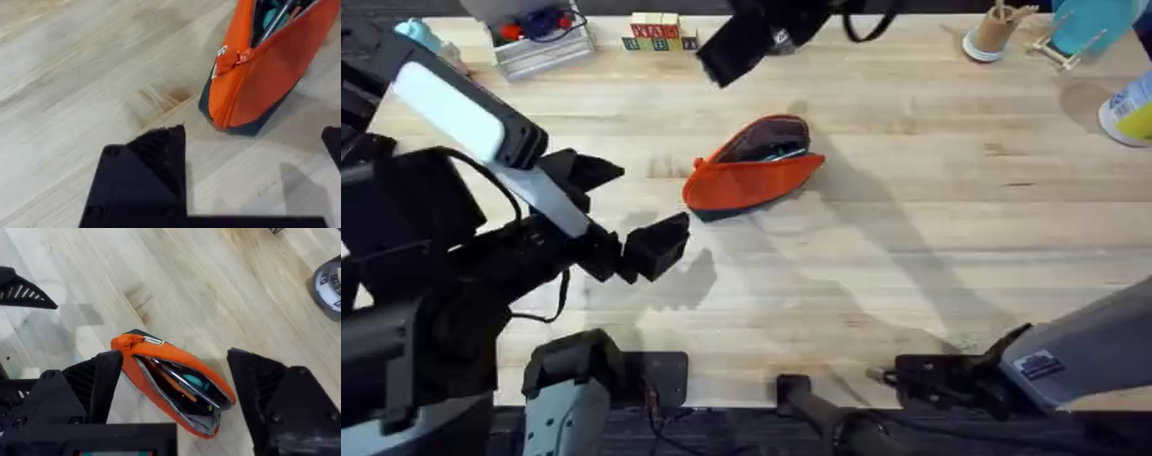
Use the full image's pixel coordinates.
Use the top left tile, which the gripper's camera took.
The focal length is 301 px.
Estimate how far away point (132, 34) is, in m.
0.41
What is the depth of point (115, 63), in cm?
39.6
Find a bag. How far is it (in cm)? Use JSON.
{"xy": [276, 57], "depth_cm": 30.6}
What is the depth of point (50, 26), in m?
0.42
